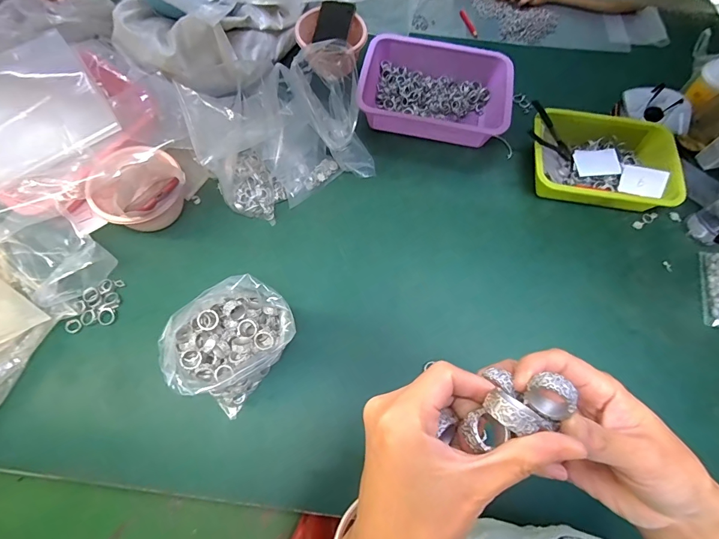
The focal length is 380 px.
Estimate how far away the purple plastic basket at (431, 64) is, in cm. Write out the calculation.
Edge pixels: (359, 77), (512, 104)
True size: about 33.4 cm
Apparent size = sqrt((512 - 359)^2 + (104 - 77)^2) = 155 px
Depth = focal length * true size / apparent size = 380 * 33.4 / 155 = 81.9 cm
